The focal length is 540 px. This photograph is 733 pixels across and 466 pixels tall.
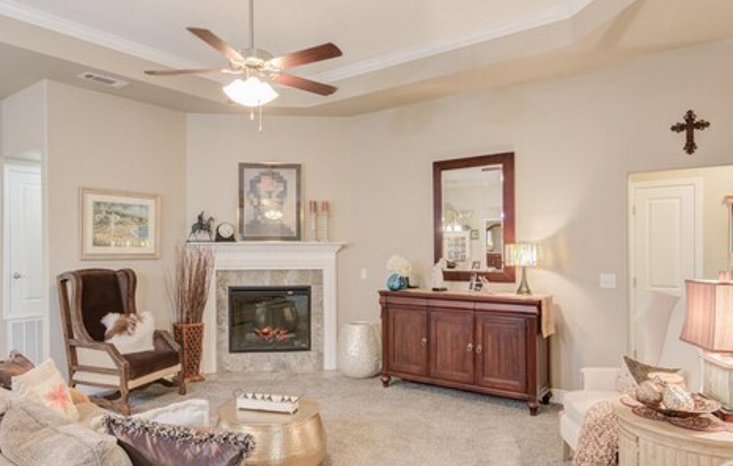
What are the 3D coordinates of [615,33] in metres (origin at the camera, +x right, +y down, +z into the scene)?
(1.76, -1.40, 3.79)

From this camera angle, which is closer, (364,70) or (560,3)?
(560,3)

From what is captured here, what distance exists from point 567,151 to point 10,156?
213 inches

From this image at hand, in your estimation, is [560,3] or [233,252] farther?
[233,252]

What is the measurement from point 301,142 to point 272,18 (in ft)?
6.86

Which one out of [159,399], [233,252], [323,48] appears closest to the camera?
[323,48]

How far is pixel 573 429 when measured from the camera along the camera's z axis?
3.15m

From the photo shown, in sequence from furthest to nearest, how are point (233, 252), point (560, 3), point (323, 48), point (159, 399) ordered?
point (233, 252), point (159, 399), point (560, 3), point (323, 48)

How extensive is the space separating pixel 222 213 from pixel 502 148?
3.07 m

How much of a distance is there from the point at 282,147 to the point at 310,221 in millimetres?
897

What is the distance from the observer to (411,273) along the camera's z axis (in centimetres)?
560

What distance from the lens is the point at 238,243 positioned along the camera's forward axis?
5853mm

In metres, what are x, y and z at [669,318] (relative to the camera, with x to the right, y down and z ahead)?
(1.93, 0.55, 3.46)

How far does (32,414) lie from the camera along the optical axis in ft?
6.02

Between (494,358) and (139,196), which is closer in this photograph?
(494,358)

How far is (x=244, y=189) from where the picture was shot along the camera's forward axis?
19.7ft

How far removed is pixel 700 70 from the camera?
13.2 ft

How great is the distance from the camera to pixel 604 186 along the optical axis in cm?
452

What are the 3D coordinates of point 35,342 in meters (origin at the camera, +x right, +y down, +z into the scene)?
(-3.51, 1.16, 5.74)

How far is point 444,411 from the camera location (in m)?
4.47

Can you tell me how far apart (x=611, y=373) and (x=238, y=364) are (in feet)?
12.8

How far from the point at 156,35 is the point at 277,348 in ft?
11.2

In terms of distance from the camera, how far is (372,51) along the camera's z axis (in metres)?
4.87
